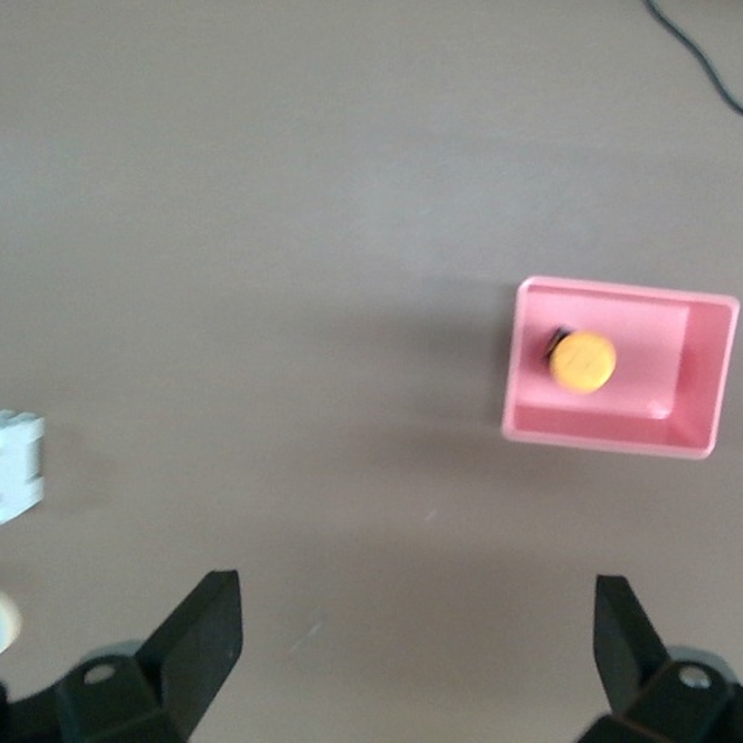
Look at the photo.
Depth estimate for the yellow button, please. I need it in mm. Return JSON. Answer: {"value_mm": 394}
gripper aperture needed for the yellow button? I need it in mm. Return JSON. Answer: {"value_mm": 40}
